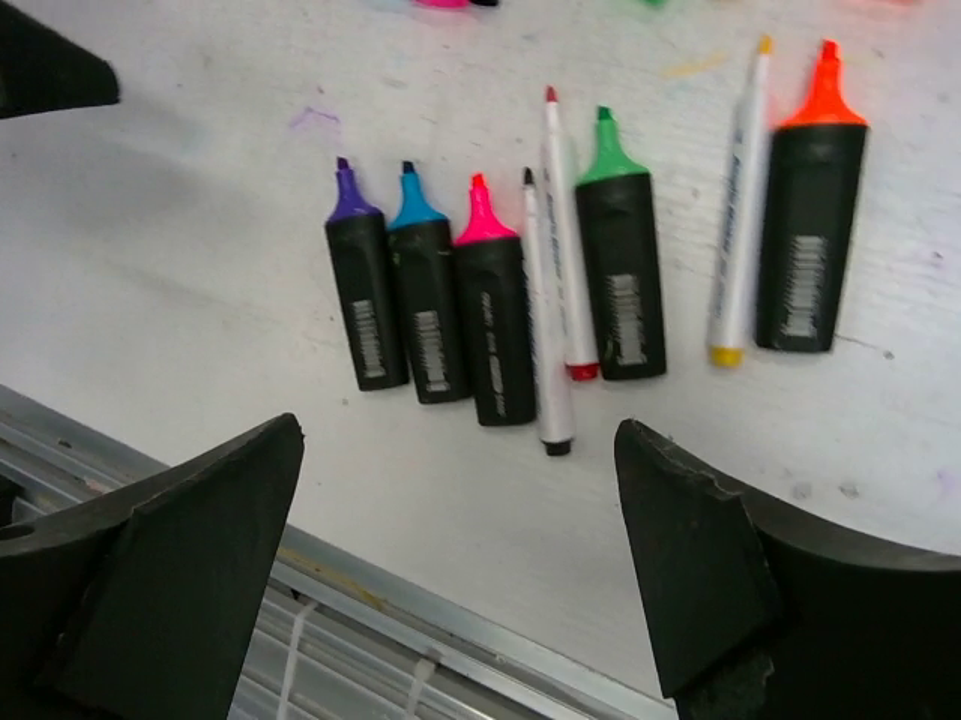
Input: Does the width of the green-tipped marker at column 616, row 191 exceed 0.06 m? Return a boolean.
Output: false
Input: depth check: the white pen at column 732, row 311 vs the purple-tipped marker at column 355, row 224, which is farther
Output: the purple-tipped marker
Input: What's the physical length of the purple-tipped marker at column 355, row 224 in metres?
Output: 0.098 m
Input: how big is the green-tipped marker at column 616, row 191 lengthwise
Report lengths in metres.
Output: 0.098 m
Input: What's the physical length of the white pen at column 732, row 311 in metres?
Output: 0.114 m
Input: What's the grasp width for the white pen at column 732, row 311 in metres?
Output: 0.012 m
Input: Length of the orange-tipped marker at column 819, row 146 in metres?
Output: 0.099 m
